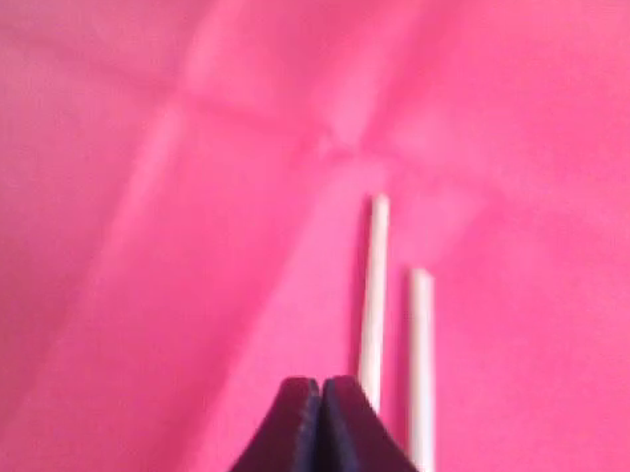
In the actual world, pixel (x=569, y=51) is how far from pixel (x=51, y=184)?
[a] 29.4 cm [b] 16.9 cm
b
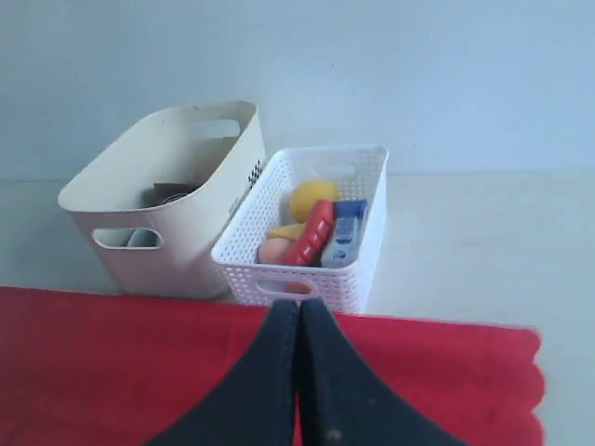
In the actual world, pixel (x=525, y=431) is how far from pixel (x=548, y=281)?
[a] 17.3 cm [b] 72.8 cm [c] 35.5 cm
a
